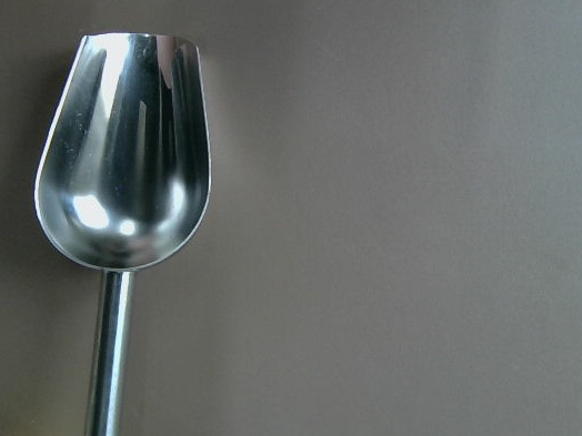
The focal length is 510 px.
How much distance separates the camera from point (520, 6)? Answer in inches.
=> 12.6
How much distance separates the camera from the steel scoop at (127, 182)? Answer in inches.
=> 12.0
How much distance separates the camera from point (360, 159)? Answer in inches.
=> 12.8
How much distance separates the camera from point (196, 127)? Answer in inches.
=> 11.8
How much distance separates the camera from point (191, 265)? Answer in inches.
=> 13.0
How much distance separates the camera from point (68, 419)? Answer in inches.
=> 13.2
